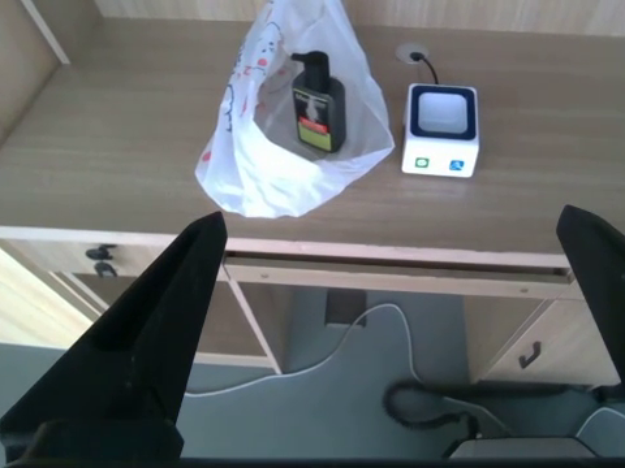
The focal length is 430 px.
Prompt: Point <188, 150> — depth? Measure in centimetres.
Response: It's about 62.7 cm away.

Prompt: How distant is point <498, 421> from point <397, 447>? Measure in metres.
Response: ~0.259 m

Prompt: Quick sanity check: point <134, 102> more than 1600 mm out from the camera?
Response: No.

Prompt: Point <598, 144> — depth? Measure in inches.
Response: It's roughly 23.3 in from the lens.

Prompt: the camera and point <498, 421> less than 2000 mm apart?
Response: Yes.

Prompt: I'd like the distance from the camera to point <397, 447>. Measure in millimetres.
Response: 1008 mm or so.

